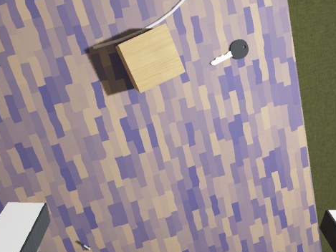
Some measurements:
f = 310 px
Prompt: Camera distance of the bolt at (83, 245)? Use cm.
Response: The bolt at (83, 245) sits about 43.1 cm away.

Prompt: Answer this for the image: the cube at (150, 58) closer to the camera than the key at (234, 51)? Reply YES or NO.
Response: YES

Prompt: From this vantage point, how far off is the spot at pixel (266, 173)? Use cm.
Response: Roughly 47.6 cm.

